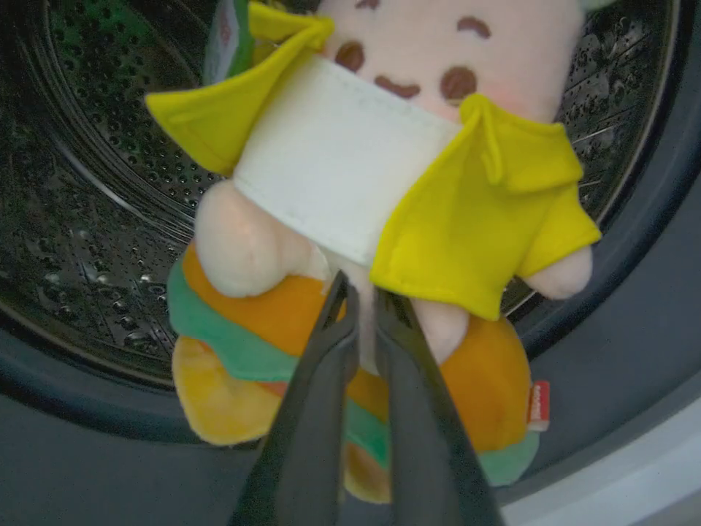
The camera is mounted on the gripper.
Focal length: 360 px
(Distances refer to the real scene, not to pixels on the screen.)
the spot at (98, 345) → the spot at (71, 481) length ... 3 in.
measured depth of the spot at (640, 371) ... 5 in.
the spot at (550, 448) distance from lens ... 6 in.
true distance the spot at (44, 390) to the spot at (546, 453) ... 9 in.
